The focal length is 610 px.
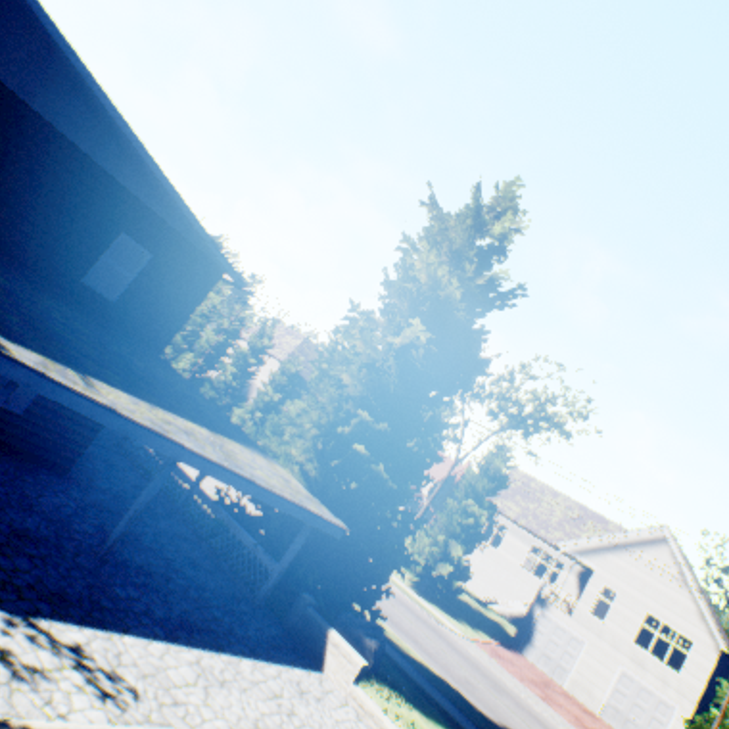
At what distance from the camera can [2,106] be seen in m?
13.4

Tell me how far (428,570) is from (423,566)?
55cm

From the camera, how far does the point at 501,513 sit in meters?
49.2

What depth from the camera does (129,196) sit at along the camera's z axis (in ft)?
52.0

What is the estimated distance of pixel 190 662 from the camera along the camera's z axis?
1229 cm

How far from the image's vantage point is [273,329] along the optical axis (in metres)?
59.5

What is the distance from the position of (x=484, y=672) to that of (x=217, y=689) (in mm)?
20949

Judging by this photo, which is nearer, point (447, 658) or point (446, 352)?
point (446, 352)

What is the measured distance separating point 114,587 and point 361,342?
9094 mm

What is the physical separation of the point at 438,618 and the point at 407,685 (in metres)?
15.8

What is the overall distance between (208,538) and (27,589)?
10.8 meters

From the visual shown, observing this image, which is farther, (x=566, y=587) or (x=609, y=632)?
(x=566, y=587)

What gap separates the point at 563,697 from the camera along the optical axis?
116 ft

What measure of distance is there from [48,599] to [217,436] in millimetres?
5332

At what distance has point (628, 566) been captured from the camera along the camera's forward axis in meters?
38.2

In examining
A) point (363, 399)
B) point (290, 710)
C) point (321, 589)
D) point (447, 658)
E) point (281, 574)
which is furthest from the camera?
point (447, 658)

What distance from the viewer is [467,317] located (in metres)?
18.4

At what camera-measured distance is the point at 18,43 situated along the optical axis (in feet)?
43.1

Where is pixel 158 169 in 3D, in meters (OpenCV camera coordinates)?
(-5.15, -4.97, 15.48)

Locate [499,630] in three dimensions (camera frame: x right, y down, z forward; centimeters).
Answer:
(896, 1699, 4120)

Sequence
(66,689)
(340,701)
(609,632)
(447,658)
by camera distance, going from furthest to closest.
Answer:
(609,632)
(447,658)
(340,701)
(66,689)

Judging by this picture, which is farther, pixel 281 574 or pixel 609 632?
pixel 609 632

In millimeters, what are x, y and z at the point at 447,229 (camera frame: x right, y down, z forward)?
(2768, -4454, 19476)
